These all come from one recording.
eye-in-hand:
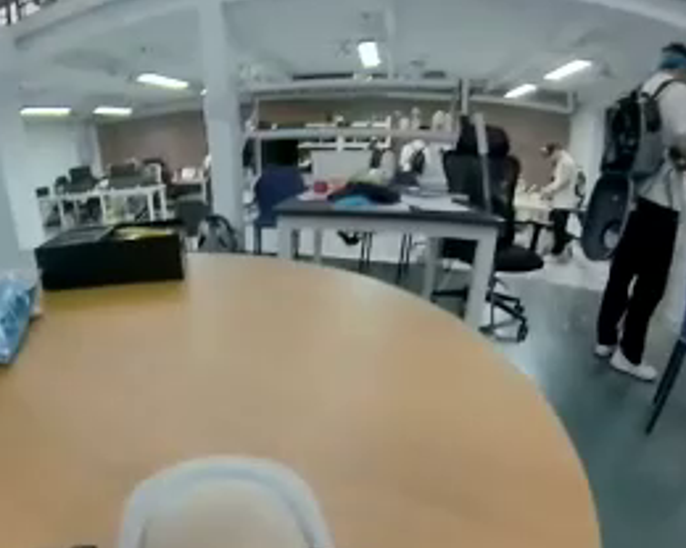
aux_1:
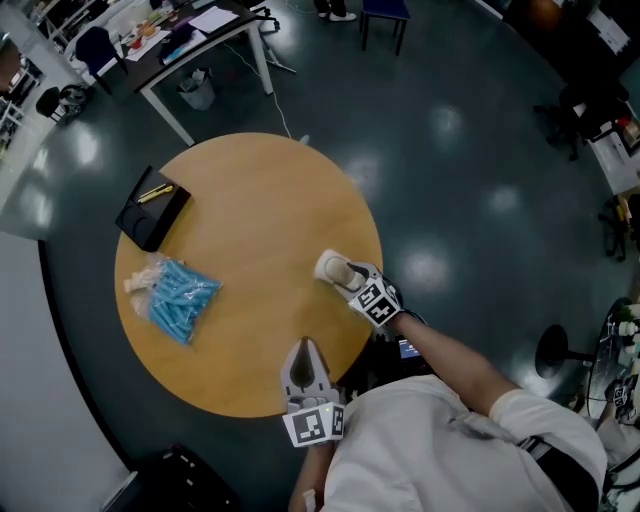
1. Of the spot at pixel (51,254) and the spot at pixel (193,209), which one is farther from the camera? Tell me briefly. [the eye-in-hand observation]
The spot at pixel (193,209), by depth.
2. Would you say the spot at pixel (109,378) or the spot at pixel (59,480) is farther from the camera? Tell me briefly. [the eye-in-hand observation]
The spot at pixel (109,378), I'd say.
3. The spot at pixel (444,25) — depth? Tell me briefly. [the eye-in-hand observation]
Estimated at 149.9 in.
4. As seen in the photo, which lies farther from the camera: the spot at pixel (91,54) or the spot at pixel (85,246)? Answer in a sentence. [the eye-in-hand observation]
That would be the spot at pixel (91,54).
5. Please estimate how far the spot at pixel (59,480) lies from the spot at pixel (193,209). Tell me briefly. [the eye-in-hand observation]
approx 145.5 in
